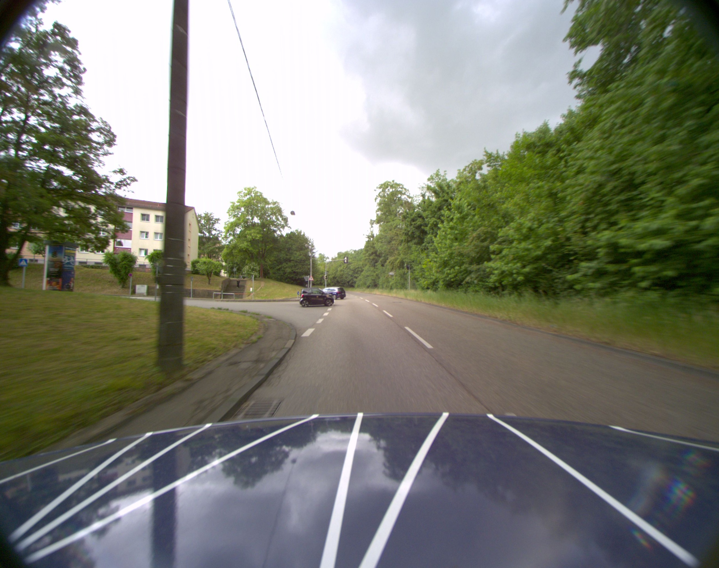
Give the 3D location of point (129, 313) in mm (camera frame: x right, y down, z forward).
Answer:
(-8177, 937, 8936)

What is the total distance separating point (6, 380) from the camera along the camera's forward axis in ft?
10.6

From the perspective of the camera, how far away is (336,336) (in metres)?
8.53

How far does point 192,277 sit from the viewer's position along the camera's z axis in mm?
38405

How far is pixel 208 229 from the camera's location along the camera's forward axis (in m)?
70.5

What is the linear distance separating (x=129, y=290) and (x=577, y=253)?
4412 cm

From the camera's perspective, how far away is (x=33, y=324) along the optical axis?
570cm

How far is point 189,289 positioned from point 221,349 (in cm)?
3620

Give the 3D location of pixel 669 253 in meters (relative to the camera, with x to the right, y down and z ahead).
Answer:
(5.42, -0.58, 4.44)

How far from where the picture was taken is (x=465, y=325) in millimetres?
9455

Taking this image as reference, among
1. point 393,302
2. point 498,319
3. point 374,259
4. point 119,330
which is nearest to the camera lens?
point 119,330

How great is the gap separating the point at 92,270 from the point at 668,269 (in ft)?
168

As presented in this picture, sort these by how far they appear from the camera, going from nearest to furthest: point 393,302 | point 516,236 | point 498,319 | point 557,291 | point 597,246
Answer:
point 597,246, point 557,291, point 498,319, point 516,236, point 393,302

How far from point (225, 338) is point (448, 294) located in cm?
1109

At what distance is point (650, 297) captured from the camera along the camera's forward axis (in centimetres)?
587

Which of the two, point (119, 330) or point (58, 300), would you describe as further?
point (58, 300)

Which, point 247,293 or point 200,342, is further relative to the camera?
point 247,293

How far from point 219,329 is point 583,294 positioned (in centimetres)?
1109

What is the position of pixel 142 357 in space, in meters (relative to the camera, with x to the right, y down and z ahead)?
(-4.01, 1.30, 4.63)

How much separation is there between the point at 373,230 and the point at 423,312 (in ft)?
183

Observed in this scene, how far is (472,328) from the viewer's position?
8.79 meters

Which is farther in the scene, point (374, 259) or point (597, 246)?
point (374, 259)

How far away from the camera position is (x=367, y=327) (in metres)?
10.1
